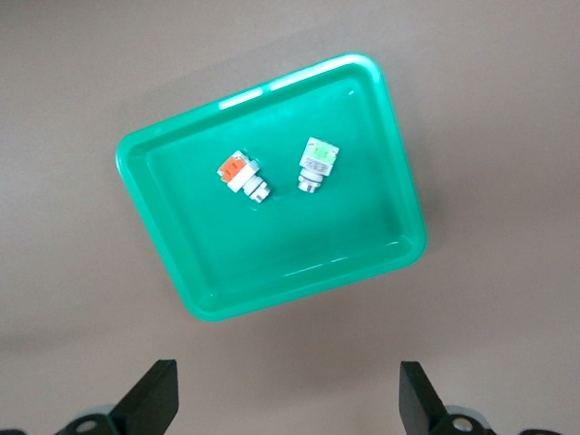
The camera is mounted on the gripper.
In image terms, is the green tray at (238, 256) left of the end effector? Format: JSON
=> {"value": true}
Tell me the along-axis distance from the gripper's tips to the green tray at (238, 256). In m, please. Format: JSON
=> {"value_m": 0.350}
